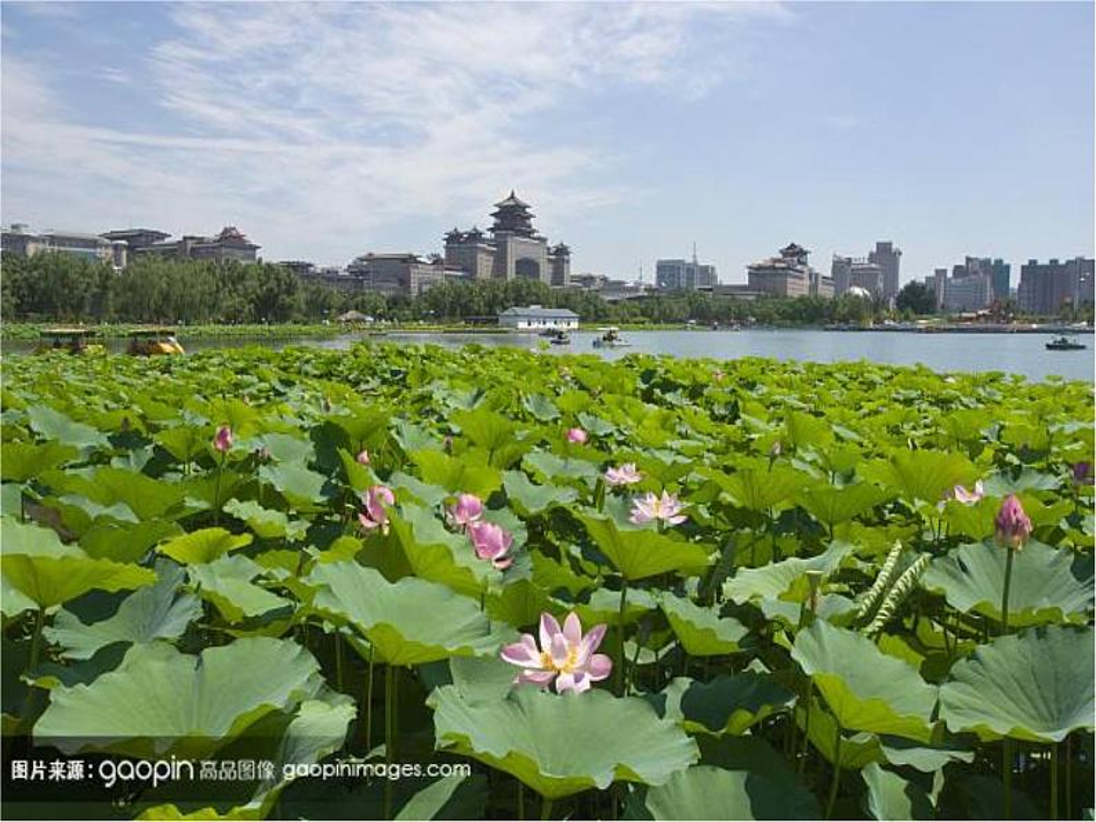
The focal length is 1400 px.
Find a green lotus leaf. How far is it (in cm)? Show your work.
Pixel: (178, 698)
Opposite edges: (35, 731), (316, 668)
Apparent size = √((316 - 35)² + (731 - 668)²) = 288 px
True size ≈ 50.0 cm
Depth = focal length × true size / apparent size = 1400 × 50.0 / 288 = 243.1 cm
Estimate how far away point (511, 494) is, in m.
2.568
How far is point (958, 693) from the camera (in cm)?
243.4
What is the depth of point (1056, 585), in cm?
248.4
